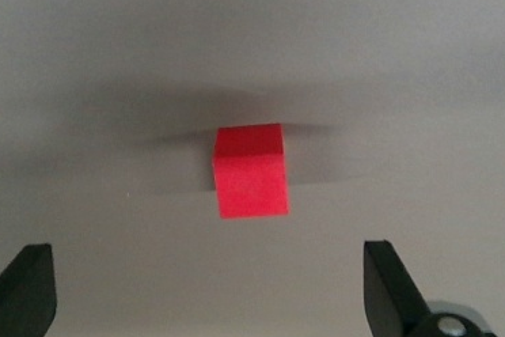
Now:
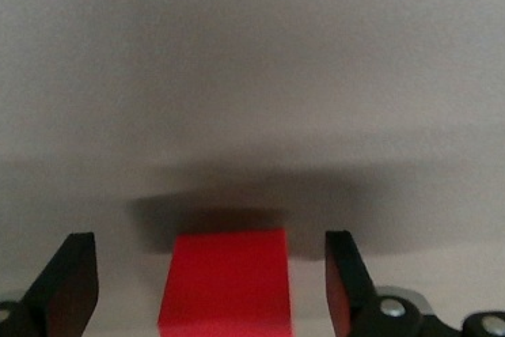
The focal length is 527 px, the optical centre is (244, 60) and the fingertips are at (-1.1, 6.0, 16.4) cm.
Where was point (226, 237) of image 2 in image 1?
[247, 127]
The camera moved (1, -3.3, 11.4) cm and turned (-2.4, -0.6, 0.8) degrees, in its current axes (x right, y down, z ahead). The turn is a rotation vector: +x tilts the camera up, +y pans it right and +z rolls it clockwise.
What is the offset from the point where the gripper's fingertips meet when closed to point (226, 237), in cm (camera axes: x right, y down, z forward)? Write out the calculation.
In image 1: (247, 127)
Lens distortion: small
Without the rotation = (247, 127) rotated by (2.4, 0.6, -0.8) degrees = (253, 105)
Shift in y = 105 − 237 = -132 px
Pixels from centre = 105 − 60 = 45 px
Depth = (focal length × move down − pixels from centre × move ahead) ÷ shift = (527 × (-3.3) − 45 × 11.4) ÷ (-132) = (-1739.1 − 513) ÷ (-132) = -2252.1 ÷ (-132) = 17.1 cm
Right of the camera = (x − centre x) × depth ÷ focal length = (226 − 244) × 17.1 ÷ 527 = -0.6 cm
Down from the camera = (y − centre y) × depth ÷ focal length = (237 − 60) × 17.1 ÷ 527 = 5.7 cm
Offset = (right, down, depth) − fingertips = (-0.6, 5.7, 17.1) − (-1.1, 6.0, 16.4) = (0.5, -0.3, 0.7) cm
Between the fingers? maybe
